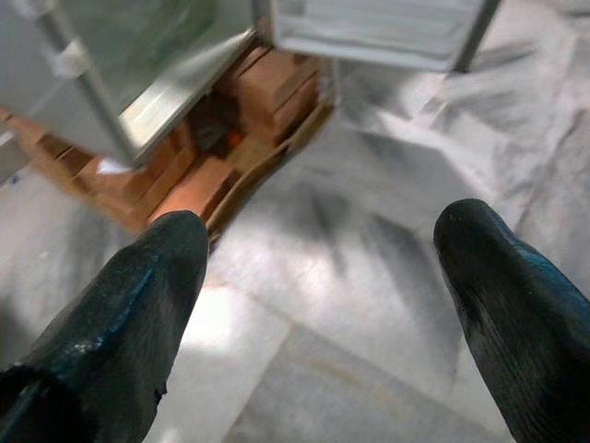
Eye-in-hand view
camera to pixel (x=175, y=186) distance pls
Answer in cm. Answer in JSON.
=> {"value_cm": 83.6}
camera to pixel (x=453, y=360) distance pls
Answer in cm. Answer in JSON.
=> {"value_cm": 73.0}
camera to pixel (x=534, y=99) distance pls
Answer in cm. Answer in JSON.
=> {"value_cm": 108.2}
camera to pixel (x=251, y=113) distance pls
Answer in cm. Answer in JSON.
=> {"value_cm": 89.6}
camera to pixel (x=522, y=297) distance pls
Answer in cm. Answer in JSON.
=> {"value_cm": 6.6}
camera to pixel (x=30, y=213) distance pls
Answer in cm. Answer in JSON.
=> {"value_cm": 89.2}
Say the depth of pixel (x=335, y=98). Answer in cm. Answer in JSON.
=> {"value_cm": 102.8}
